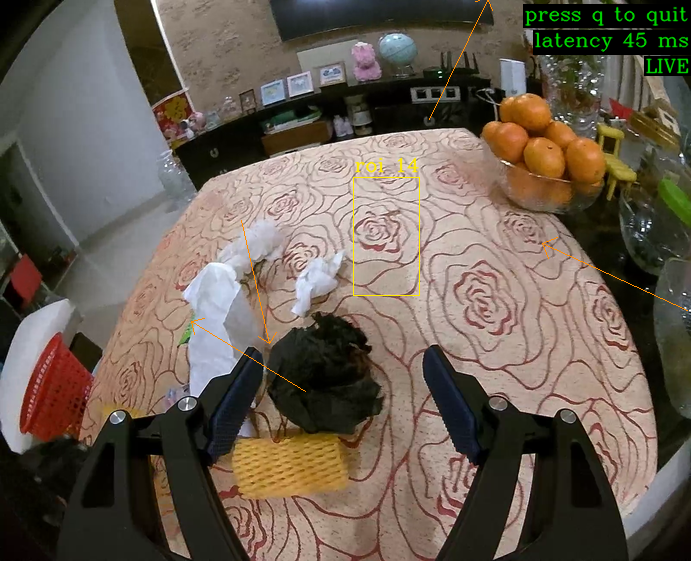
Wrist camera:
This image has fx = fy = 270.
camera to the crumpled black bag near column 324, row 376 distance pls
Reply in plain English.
Somewhere near 0.151 m.
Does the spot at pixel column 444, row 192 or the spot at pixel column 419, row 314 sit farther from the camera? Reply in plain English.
My answer is the spot at pixel column 444, row 192.
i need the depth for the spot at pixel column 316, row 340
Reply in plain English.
I'd estimate 0.158 m.
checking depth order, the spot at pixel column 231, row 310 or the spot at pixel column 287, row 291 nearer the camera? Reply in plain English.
It looks like the spot at pixel column 231, row 310 is nearer.
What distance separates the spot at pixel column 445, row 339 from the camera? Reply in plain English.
About 0.194 m from the camera.
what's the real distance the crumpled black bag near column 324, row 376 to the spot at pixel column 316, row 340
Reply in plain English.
My estimate is 0.022 m.
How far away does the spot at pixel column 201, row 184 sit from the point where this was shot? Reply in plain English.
Its depth is about 1.333 m.
